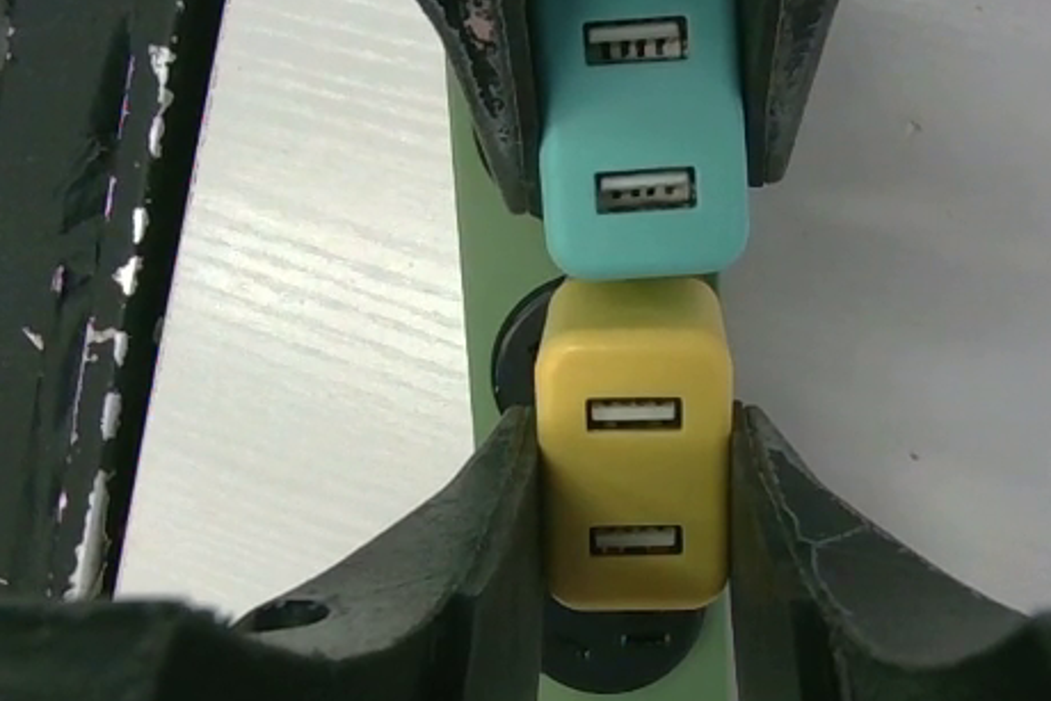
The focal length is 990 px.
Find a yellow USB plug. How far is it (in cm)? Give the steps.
Position in the image: (636, 368)
Edge pixels: (540, 444), (727, 444)
Size in pixels = 727 - 540 = 187 px
Actual size ≈ 2.4 cm
Distance = focal length × actual size / size in pixels = 990 × 2.4 / 187 = 12.7 cm
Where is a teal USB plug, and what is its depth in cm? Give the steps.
Position in the image: (643, 144)
Edge pixels: (545, 120), (741, 108)
Size in pixels = √((741 - 545)² + (120 - 108)²) = 196 px
Actual size ≈ 2.4 cm
Distance = focal length × actual size / size in pixels = 990 × 2.4 / 196 = 12.1 cm
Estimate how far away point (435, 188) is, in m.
0.22
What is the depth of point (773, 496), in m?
0.10
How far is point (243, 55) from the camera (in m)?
0.22
